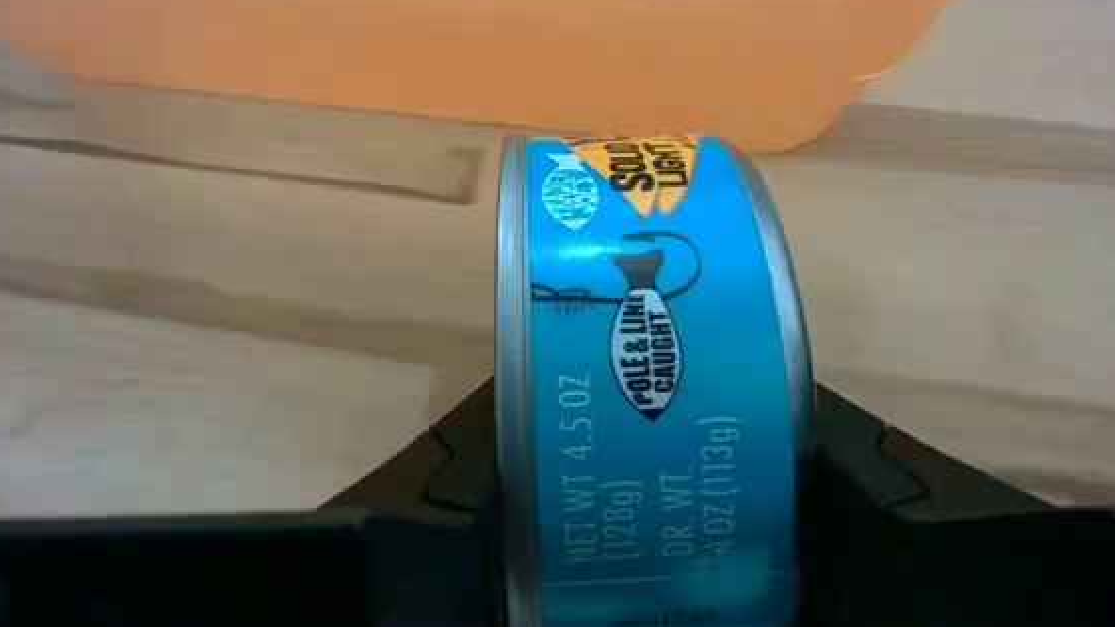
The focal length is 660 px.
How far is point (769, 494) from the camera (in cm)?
6.9
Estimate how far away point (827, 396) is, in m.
0.087
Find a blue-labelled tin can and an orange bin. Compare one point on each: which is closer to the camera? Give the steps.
Blue-labelled tin can: at (656, 384), depth ≈ 6.9 cm
Orange bin: at (565, 21), depth ≈ 19.0 cm
Compare the depths: 6.9 < 19.0
Closer: blue-labelled tin can
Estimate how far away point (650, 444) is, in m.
0.068
